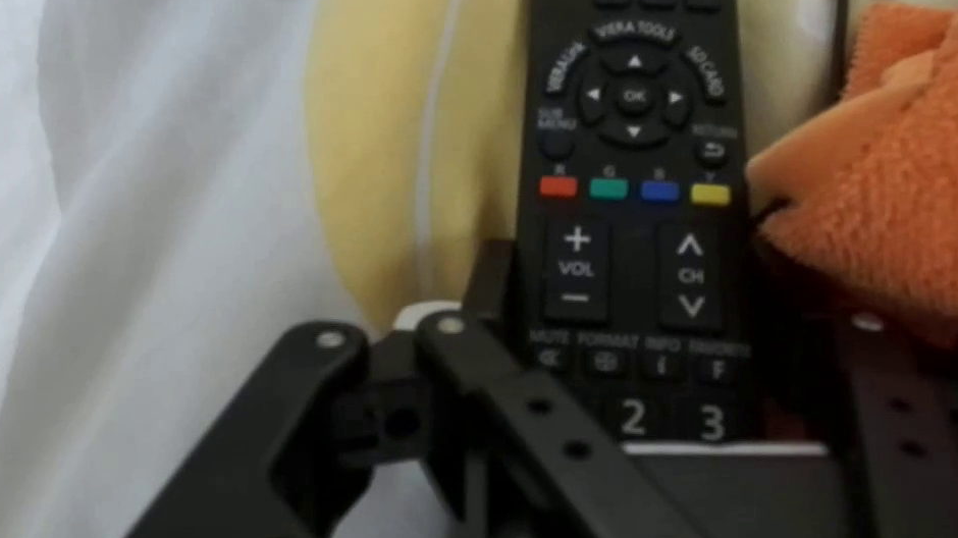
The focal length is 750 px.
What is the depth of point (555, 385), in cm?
9.9
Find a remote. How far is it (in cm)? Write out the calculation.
Position in the image: (633, 203)
Edge pixels: (519, 189), (744, 179)
Size in the image = sqrt((744 - 519)^2 + (189 - 179)^2) = 225 px
Real size ≈ 4.5 cm
Distance = focal length * real size / size in the image = 750 * 4.5 / 225 = 15.0 cm
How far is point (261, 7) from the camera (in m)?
0.195
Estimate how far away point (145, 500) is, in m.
0.145
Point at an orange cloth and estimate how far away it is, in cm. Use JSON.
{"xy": [954, 177], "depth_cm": 11.2}
